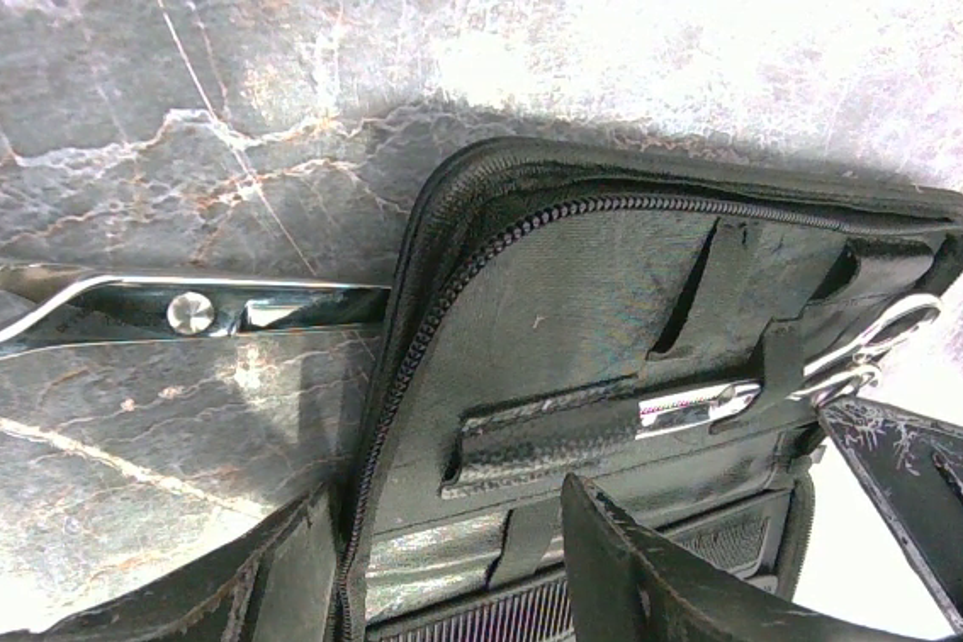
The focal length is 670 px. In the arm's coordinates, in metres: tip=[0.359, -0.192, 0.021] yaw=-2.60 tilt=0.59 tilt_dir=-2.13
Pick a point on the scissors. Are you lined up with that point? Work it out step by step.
Scissors: pixel (843, 369)
Spot straight below the gripper: (433, 476)
Offset right in the image ≈ 0.159 m
Offset up in the image ≈ -0.020 m, after correcting for the viewing angle (in raw pixels, the point is above the landing spot)
Image right, in the arm's axes = (cos(yaw), sin(yaw)) = (cos(-2.60), sin(-2.60)) = (-0.857, -0.516)
Image up, in the arm's axes = (-sin(yaw), cos(yaw)) = (0.516, -0.857)
Move = offset right × image right + offset up × image up = 0.159 × (-0.857, -0.516) + (-0.020) × (0.516, -0.857) = (-0.147, -0.065) m
Goal = tip + move = (0.359, -0.192) + (-0.147, -0.065) = (0.212, -0.257) m
Length of the move = √((-0.147)² + (-0.065)²) = 0.161 m
Lined up (within 0.02 m)? 0.161 ≥ 0.02, so no
